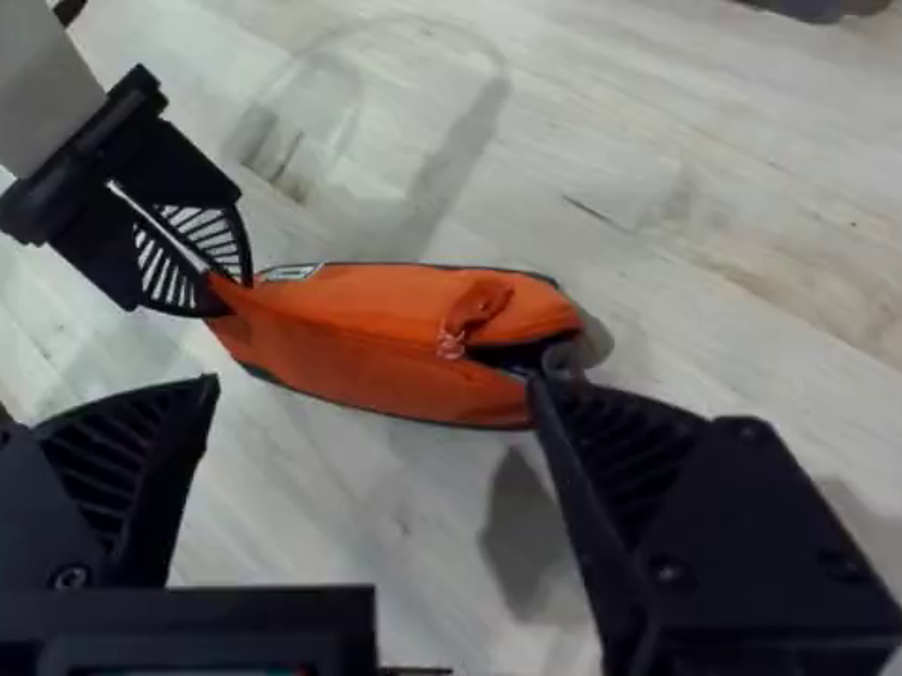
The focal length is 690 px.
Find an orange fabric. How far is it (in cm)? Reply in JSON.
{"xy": [335, 329], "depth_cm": 33.9}
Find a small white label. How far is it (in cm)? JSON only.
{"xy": [290, 273], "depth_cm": 40.9}
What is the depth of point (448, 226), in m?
0.429
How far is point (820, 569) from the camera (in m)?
0.105
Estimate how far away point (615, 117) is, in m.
0.394
